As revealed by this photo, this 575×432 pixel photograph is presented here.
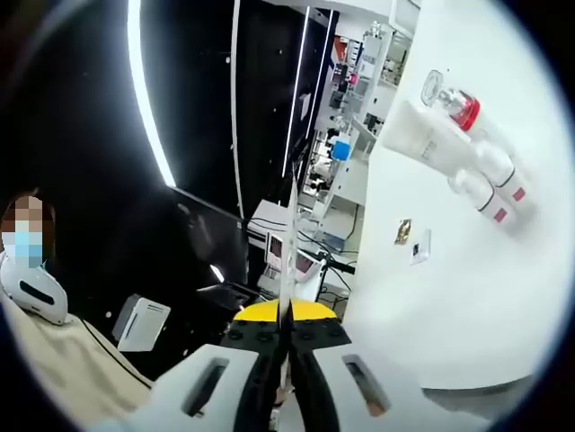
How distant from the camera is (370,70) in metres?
1.944

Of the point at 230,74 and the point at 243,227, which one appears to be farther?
the point at 230,74

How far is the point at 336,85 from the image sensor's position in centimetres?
396.8

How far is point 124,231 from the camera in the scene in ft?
5.312

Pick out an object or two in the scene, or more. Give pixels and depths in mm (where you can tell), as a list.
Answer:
- white table [467, 298]
- white tube [420, 135]: 137 mm
- red-capped bottle [460, 106]
- clear jar [435, 85]
- white card [420, 246]: 313 mm

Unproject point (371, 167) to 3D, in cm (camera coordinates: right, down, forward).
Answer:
(49.8, -27.8, 99.1)

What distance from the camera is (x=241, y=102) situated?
8.977ft

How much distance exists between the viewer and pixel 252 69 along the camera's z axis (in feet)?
8.175

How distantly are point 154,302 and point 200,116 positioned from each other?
2.669m

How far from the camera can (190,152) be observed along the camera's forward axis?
2.258 metres

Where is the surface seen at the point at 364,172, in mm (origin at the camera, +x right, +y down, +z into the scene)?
(1183, -654, 2613)

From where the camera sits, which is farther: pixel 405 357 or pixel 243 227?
pixel 243 227

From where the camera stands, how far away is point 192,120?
79.48 inches

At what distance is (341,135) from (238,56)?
2216 millimetres

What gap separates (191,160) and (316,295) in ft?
8.190

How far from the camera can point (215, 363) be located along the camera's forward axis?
0.049 metres

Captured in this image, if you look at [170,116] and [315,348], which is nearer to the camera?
[315,348]

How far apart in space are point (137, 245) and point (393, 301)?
103.04 inches
